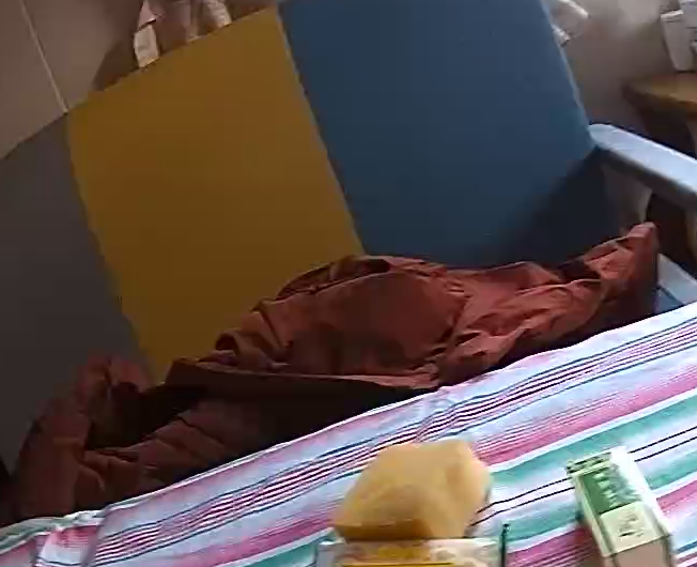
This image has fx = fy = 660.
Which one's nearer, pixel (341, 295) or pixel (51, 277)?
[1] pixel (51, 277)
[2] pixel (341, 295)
2
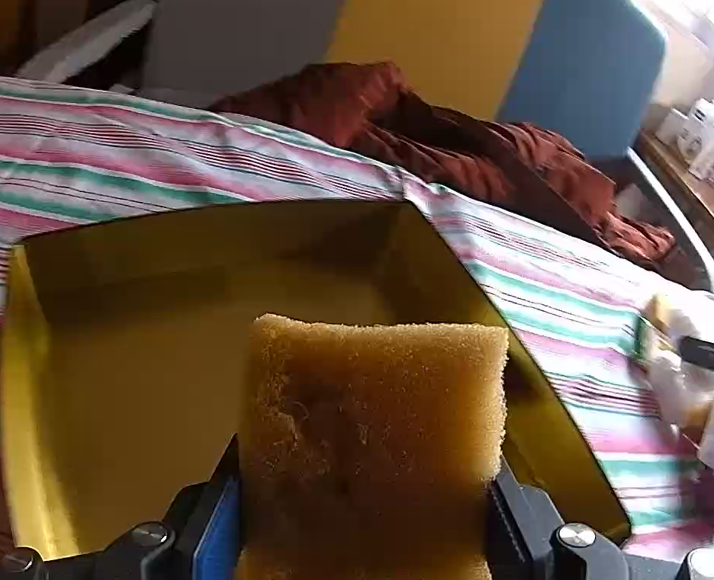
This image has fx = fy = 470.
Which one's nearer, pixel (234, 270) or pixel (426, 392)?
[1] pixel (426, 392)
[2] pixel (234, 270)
1
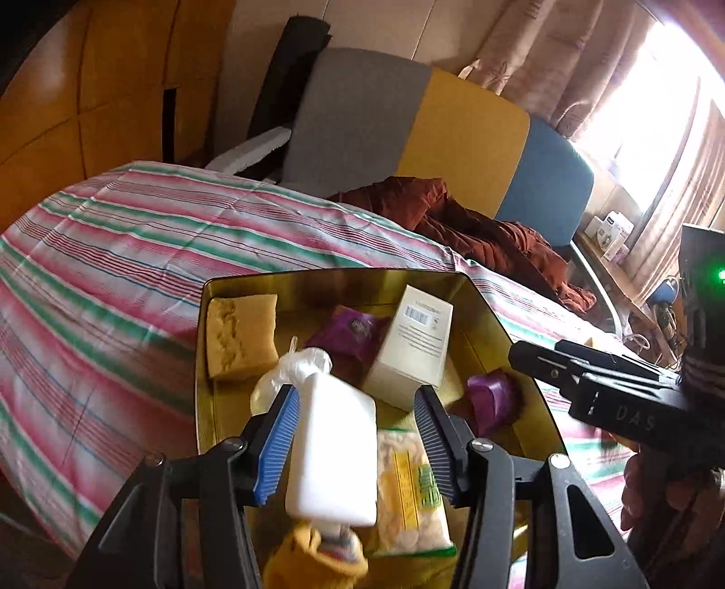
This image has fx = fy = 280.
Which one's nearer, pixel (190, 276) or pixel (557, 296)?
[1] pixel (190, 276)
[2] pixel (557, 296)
1
